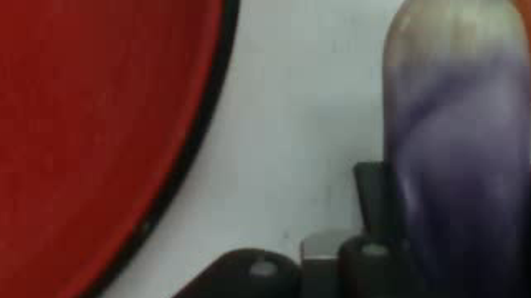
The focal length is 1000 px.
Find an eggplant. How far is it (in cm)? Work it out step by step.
Pixel: (454, 48)
Edges: (384, 126), (530, 126)
Apparent span = 530 - 384 = 146 px
Actual span ~ 2.4 cm
Depth = focal length * actual span / apparent span = 1000 * 2.4 / 146 = 16.4 cm
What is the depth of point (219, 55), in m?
0.253
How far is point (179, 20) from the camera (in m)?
0.267
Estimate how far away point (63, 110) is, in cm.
27.1
